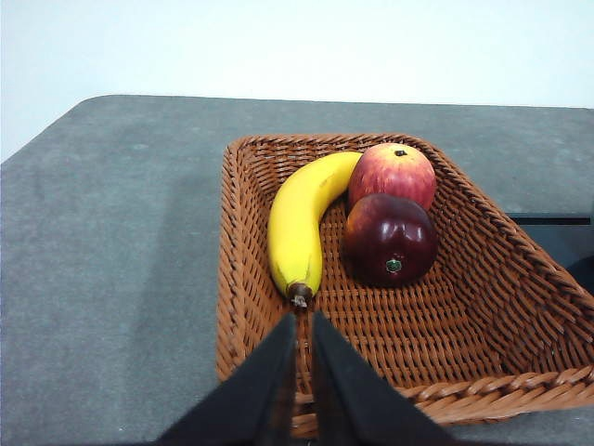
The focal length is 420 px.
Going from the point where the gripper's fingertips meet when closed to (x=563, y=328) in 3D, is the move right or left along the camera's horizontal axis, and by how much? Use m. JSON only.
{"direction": "right", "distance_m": 0.137}

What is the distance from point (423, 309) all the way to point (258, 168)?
7.48 inches

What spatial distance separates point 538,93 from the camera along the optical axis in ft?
2.444

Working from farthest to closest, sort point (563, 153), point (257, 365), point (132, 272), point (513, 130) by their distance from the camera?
point (513, 130) > point (563, 153) > point (132, 272) > point (257, 365)

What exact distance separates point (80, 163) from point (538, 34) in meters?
0.710

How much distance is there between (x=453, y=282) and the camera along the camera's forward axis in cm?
30.7

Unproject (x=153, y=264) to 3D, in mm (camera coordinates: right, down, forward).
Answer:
(-117, 32, 329)

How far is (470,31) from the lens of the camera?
677mm

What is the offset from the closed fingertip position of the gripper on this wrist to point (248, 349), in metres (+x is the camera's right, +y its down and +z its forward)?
(-0.027, 0.028, 0.071)

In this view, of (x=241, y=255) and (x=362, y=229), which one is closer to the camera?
(x=241, y=255)

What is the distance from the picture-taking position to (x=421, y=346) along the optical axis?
0.848 ft

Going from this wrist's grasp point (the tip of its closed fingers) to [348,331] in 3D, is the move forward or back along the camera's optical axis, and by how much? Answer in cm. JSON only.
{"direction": "forward", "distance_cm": 14.2}

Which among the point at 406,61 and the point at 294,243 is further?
the point at 406,61

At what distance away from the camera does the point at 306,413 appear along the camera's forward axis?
17.2 cm

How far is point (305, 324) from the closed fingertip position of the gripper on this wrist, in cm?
14.9

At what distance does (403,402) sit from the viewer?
7.6 cm

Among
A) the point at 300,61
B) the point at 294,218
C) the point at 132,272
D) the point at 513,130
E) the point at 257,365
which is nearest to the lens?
the point at 257,365

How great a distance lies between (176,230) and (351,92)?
0.456m

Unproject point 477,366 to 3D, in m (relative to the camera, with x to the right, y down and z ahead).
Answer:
(0.102, 0.084, 0.248)

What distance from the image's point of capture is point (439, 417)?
165 millimetres

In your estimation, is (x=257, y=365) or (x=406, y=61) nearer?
(x=257, y=365)

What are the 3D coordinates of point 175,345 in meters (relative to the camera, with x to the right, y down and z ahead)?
(-0.080, 0.076, 0.264)

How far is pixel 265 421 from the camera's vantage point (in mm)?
77

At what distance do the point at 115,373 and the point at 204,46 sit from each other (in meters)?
0.548

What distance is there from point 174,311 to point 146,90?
507 millimetres

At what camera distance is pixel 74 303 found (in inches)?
11.40

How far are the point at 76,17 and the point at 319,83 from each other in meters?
0.373
